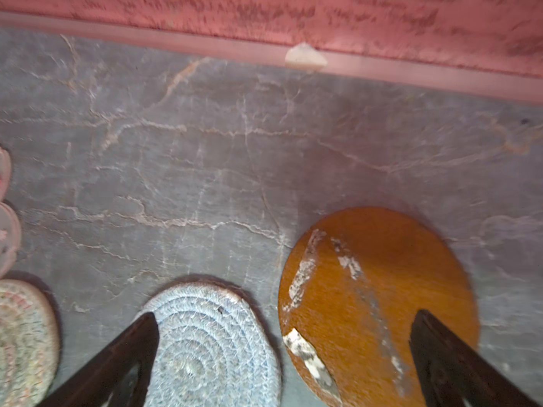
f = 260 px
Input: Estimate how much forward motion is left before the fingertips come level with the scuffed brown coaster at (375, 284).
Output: 5.0 centimeters
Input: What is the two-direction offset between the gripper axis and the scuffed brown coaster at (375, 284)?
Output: right by 5.8 centimeters; down by 3.3 centimeters
